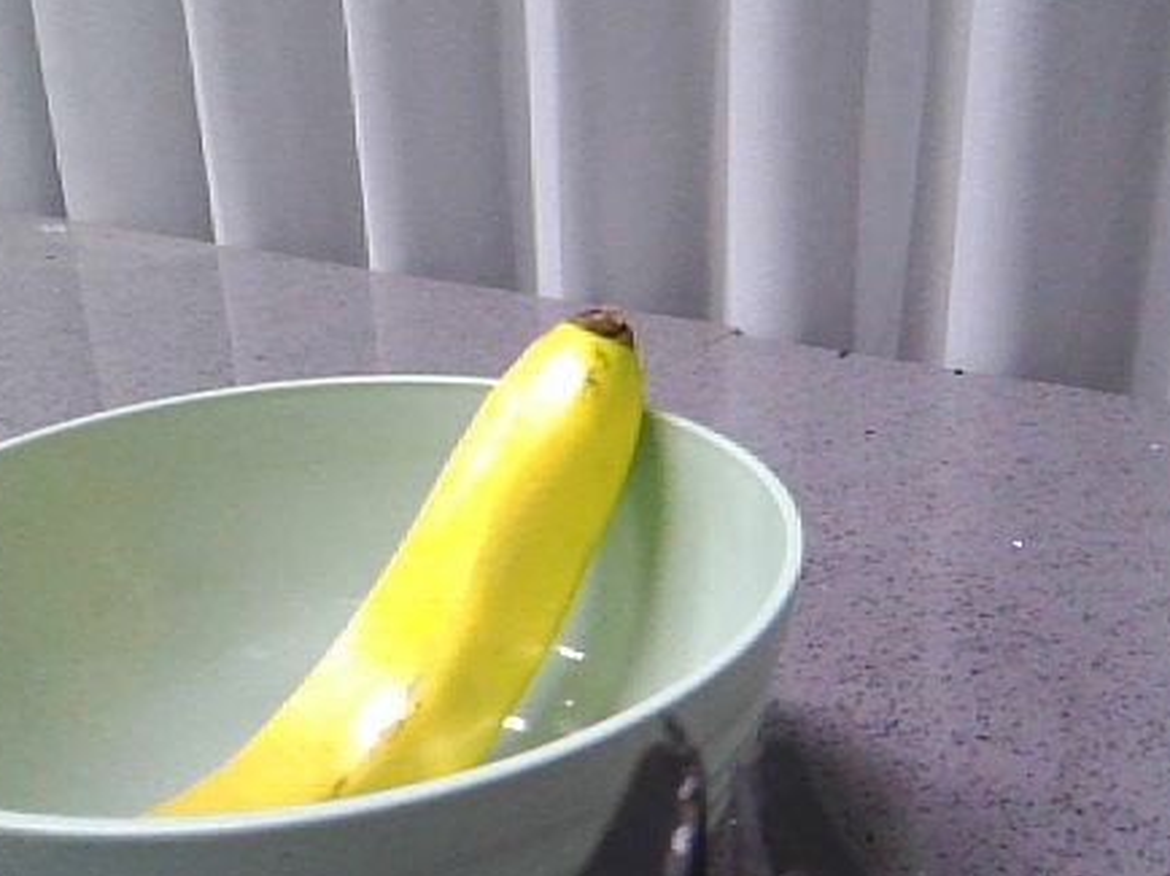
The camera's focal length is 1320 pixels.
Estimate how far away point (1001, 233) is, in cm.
66.7
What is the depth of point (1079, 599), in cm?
44.9
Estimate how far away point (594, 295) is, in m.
0.819
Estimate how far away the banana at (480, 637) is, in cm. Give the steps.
Actual span ≈ 4.2 cm
Edge pixels: (389, 565), (530, 677)
Span in pixels = √((530 − 389)² + (677 − 565)²) = 180 px
Depth = focal length × actual span / span in pixels = 1320 × 4.2 / 180 = 30.8 cm
